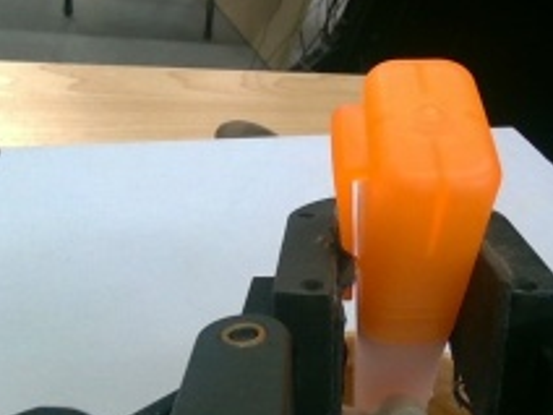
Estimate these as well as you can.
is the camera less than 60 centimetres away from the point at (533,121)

no

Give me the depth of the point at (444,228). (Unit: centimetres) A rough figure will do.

roughly 8 centimetres

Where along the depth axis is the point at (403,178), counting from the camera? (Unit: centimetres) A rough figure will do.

roughly 7 centimetres

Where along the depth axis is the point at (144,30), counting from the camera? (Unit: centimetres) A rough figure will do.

roughly 183 centimetres

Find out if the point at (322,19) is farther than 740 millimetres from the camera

yes

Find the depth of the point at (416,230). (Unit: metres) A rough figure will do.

roughly 0.08 metres

